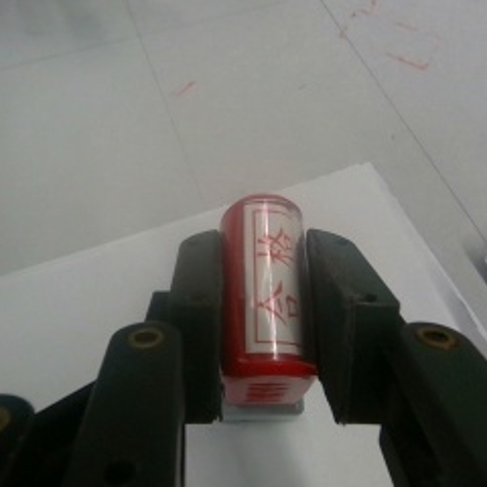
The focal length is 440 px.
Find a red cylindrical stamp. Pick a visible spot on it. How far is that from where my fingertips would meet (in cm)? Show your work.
Where the fingertips would meet: pixel (259, 268), depth ≈ 11.2 cm
Red cylindrical stamp: pixel (268, 368), depth ≈ 8.2 cm
Forward = object depth - fingertip depth = 8.2 - 11.2 = -3.0 cm
Right of the fingertips ≈ -0.1 cm
Down from the fingertips ≈ 1.7 cm
Straight-line distance = √(forward² + right² + down²) = √((-3.0)² + (-0.1)² + 1.7²) = 3.4 cm
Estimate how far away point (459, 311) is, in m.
0.147
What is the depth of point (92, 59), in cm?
20.2
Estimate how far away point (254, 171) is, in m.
0.174
